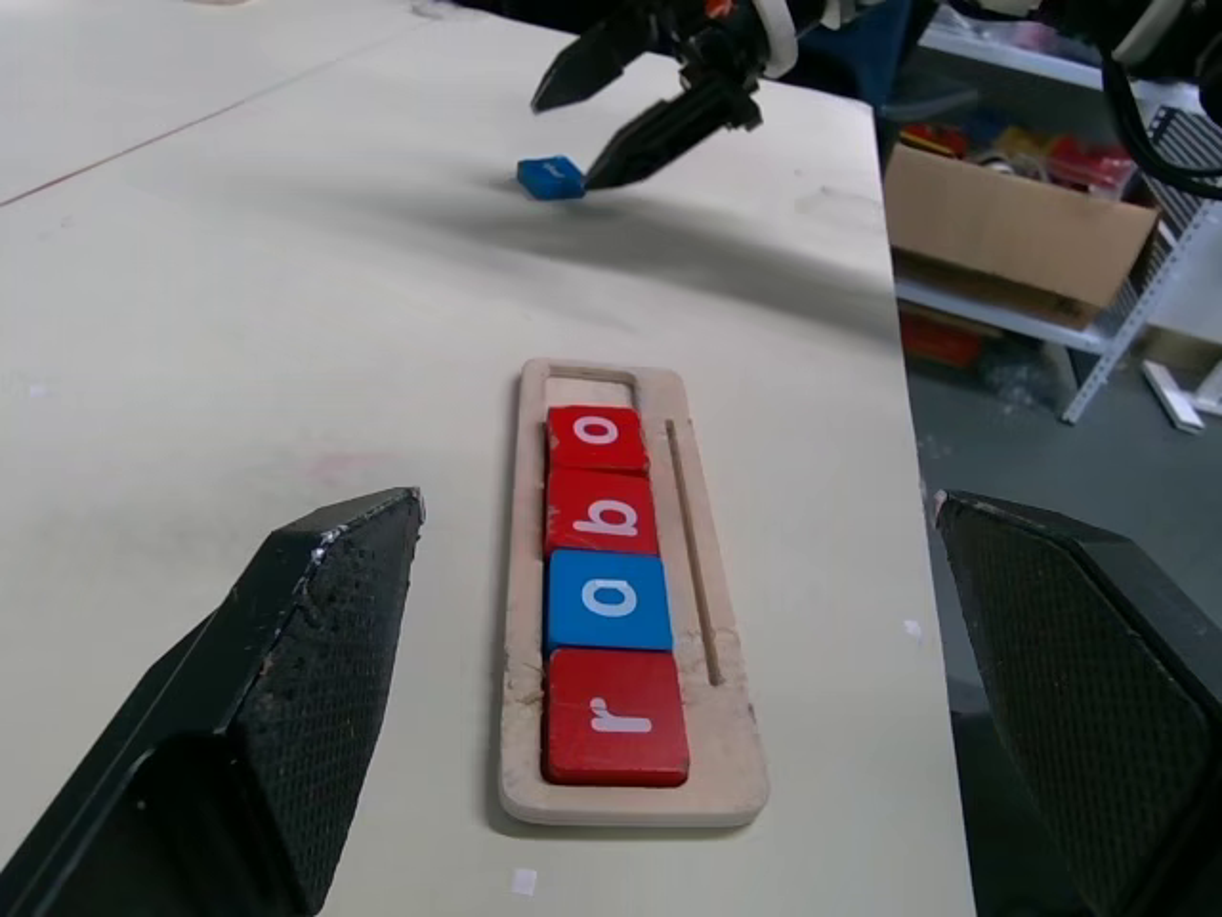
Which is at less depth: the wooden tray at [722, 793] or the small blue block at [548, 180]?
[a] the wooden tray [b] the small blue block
[a]
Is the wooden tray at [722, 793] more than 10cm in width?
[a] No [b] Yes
[a]
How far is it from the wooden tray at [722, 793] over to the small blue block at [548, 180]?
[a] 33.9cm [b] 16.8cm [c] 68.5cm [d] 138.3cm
[a]
